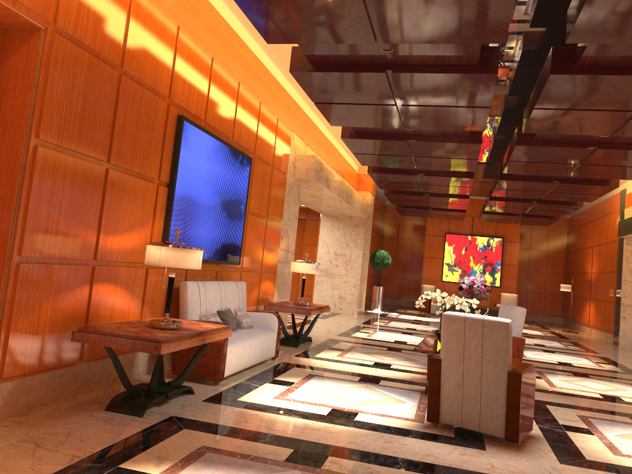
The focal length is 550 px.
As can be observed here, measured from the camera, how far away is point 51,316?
395cm

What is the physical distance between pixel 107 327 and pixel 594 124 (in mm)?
5927

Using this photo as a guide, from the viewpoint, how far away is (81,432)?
140 inches

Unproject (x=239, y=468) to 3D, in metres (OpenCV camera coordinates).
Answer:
(-0.45, 1.48, 3.21)

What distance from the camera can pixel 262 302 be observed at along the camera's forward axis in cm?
841

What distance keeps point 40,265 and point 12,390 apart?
2.81ft

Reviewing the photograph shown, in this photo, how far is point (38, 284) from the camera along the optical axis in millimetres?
3804

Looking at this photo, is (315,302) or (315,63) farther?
(315,302)

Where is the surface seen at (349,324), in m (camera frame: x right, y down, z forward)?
(0.75, 2.45, 12.20)

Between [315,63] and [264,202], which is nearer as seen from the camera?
[315,63]

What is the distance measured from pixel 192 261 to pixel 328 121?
13.2ft

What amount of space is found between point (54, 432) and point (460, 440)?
2.89m

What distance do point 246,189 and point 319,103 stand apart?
4.86 ft

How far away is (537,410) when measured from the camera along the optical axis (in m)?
5.52

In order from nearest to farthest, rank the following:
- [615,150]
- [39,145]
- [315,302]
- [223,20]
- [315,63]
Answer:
1. [39,145]
2. [315,63]
3. [223,20]
4. [615,150]
5. [315,302]

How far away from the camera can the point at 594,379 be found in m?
7.90

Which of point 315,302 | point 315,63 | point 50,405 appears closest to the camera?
point 50,405

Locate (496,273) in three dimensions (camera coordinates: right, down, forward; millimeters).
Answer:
(6247, 2028, 18924)

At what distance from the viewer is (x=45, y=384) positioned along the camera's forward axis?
158 inches

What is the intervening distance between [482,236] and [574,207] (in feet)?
19.3

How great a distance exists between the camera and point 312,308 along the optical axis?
800 centimetres

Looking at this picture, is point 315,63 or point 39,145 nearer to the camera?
point 39,145

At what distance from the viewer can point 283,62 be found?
26.7 feet
